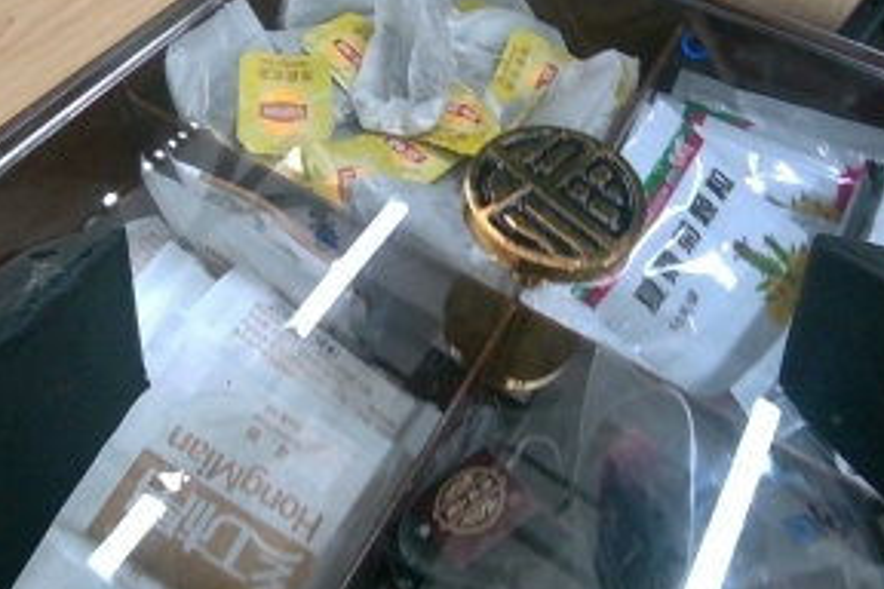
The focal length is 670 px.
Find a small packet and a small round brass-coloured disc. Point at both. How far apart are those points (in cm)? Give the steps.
Small packet: pixel (283, 115), depth: about 20.1 cm
Small round brass-coloured disc: pixel (550, 185), depth: about 12.1 cm
Gap across the image: about 6.8 cm
Depth gap = 20.1 - 12.1 = 8.0 cm
Total distance = sqrt(gap across the image^2 + depth gap^2) = sqrt(6.8^2 + 8.0^2) = 10.5 cm
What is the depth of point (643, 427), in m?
0.14
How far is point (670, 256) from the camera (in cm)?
16.1
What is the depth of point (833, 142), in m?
0.21
